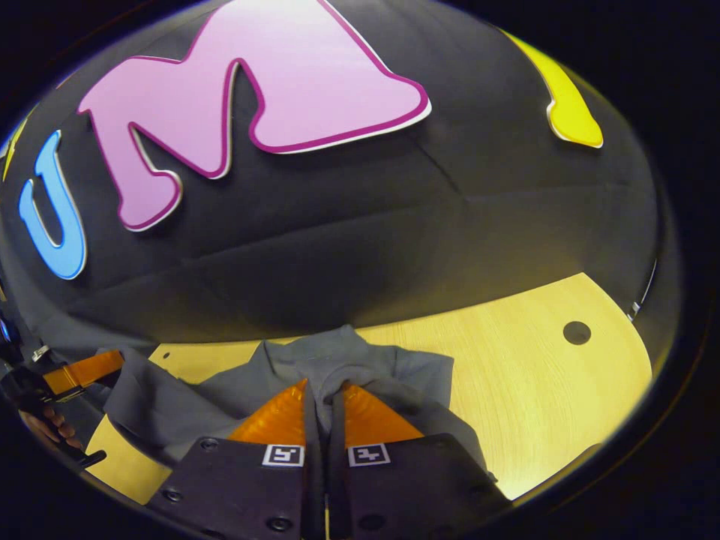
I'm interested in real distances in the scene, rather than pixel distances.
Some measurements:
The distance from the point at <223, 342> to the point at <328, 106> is 554 millimeters.
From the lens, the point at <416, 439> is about 64 millimeters away.
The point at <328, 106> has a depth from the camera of 155 millimeters.
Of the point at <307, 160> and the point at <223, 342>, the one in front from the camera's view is the point at <307, 160>.
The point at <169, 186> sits 177 millimeters from the camera.
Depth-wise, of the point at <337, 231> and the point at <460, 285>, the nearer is the point at <337, 231>.
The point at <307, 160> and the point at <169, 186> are 149 millimeters apart.
